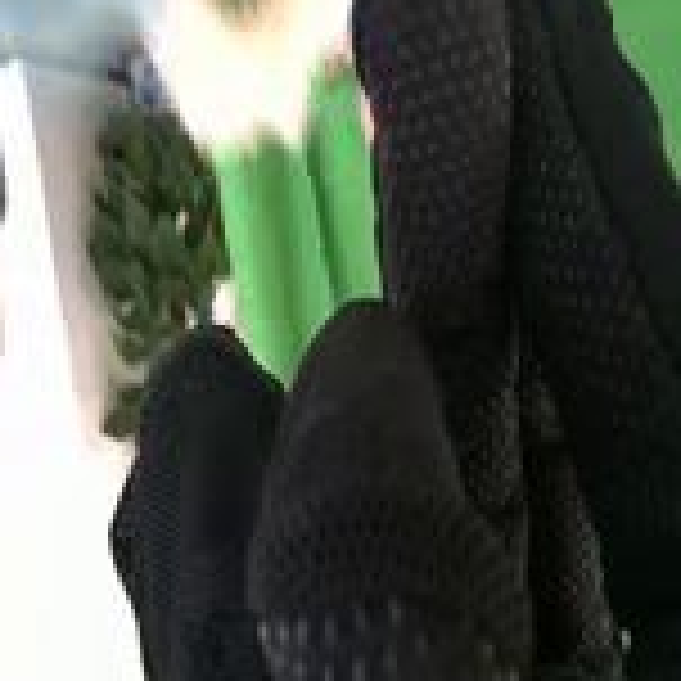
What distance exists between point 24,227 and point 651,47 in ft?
9.38

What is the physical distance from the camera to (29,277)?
2807 mm

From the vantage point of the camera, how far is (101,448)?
2893 millimetres

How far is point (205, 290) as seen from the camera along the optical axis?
302.3cm

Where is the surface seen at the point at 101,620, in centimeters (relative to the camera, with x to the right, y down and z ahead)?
(-128.3, 85.8, 287.9)

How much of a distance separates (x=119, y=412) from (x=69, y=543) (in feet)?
1.50

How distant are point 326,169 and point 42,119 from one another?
2124 mm

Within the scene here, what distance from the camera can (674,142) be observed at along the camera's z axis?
3.216 ft

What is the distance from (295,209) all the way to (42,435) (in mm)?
2142

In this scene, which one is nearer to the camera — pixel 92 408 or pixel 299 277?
pixel 299 277

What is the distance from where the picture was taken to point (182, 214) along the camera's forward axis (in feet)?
9.80

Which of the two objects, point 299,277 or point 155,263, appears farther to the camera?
point 155,263

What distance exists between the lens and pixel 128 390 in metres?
3.02

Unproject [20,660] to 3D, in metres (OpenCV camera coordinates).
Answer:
(-1.767, 1.009, 2.997)

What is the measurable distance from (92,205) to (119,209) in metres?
0.14

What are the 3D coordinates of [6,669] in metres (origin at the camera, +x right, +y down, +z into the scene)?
(-1.851, 1.042, 3.020)

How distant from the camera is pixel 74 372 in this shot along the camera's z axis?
2.81 meters

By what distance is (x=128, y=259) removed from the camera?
296.6cm

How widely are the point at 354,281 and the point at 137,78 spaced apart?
88.56 inches

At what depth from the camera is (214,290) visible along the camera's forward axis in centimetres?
304.6
